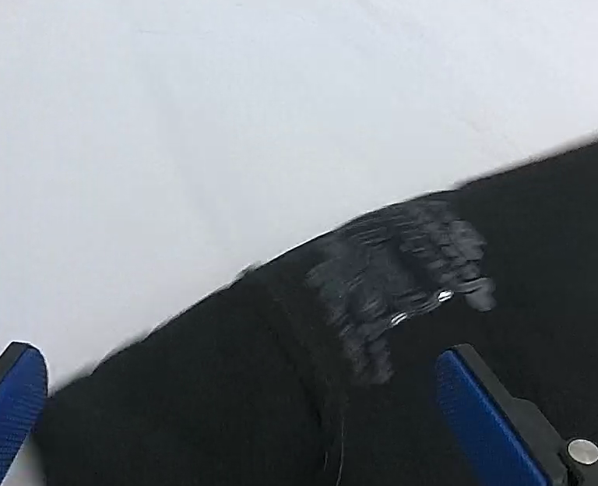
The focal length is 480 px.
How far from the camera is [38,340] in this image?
185 millimetres

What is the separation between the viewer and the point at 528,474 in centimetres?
7.2

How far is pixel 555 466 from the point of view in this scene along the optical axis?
0.231 feet

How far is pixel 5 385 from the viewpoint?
85mm

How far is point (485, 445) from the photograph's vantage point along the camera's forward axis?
3.59 inches

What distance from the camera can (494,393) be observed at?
9.4cm
